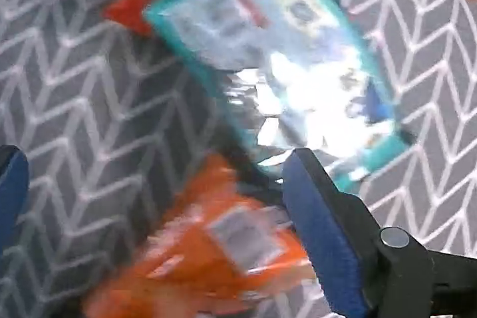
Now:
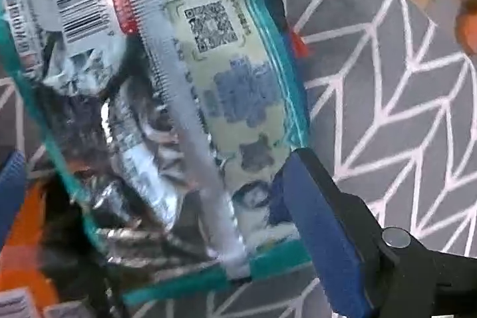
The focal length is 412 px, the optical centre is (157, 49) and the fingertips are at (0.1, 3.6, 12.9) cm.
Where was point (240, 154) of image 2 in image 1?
[339, 81]
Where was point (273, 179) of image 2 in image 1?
[362, 94]
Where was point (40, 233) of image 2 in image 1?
[228, 175]
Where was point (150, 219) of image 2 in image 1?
[298, 141]
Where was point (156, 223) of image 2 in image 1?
[301, 143]
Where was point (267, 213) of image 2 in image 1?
[366, 118]
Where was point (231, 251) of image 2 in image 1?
[347, 155]
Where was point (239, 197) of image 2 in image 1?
[346, 111]
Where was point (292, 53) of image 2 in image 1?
[349, 19]
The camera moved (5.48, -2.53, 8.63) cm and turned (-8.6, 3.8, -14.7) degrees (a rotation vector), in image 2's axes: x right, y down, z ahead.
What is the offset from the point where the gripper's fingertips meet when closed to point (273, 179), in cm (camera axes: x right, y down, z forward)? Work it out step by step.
Same point in image 1: (362, 94)
Lens distortion: significant, but it mostly cancels in the depth
Corrected for the turn = (362, 94) rotated by (8.6, -3.8, 14.7) degrees = (317, 77)
Parallax in y = 77 - 179 = -102 px
Pixels from centre = 77 - 49 = 28 px
Depth = (focal length × move down - pixels from centre × move ahead) / parallax = (412 × (-2.53) - 28 × 8.63) / (-102) = (-1042.36 - 241.64) / (-102) = -1284 / (-102) = 12.6 cm
Right of the camera ≈ 3.8 cm
Down from the camera ≈ 4.2 cm
Offset = (right, down, depth) - fingertips = (3.8, 4.2, 12.6) - (0.1, 3.6, 12.9) = (3.7, 0.6, -0.3) cm
Between the fingers? maybe
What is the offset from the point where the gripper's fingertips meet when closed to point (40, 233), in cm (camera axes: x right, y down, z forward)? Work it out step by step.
Same point in image 1: (228, 175)
Lens distortion: too large to triangulate
Depth ≈ 13.6 cm
Right of the camera ≈ -4.3 cm
Down from the camera ≈ 6.8 cm
Offset = (right, down, depth) - fingertips = (-4.3, 6.8, 13.6) - (0.1, 3.6, 12.9) = (-4.4, 3.2, 0.7) cm
Between the fingers? no
